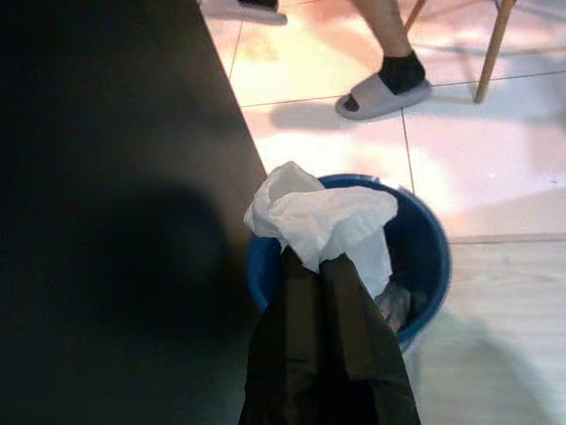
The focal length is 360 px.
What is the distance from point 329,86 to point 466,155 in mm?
415

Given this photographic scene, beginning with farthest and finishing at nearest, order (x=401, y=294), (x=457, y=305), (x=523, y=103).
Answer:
(x=523, y=103) > (x=457, y=305) > (x=401, y=294)

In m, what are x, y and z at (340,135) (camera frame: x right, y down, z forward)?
(0.140, -0.198, 0.916)

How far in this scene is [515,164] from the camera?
78.2 centimetres

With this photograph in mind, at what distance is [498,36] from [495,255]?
46.3 centimetres

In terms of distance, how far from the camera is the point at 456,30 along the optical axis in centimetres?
102.0

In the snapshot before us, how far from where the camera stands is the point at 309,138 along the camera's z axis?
3.059ft

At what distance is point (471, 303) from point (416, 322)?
0.302 m

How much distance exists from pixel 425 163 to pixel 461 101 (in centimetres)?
21.1

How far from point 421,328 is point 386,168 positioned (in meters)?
0.504

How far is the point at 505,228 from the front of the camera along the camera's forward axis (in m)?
0.711

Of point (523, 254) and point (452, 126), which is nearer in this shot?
point (523, 254)

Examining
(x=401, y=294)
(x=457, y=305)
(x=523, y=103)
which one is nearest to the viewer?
(x=401, y=294)

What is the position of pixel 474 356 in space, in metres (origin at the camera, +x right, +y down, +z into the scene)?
(0.318, 0.240, 0.604)

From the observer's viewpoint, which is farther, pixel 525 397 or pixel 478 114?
pixel 478 114

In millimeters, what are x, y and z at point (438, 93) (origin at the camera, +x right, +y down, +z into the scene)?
(392, -310, 921)

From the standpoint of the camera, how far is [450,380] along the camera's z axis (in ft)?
1.946

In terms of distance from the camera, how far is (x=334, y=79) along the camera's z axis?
1022 millimetres

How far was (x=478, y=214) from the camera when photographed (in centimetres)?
73.9

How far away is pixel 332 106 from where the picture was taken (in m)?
0.972

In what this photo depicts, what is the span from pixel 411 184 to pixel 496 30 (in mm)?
363

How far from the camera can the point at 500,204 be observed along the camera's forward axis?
74.1 cm

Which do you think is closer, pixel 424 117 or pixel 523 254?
pixel 523 254
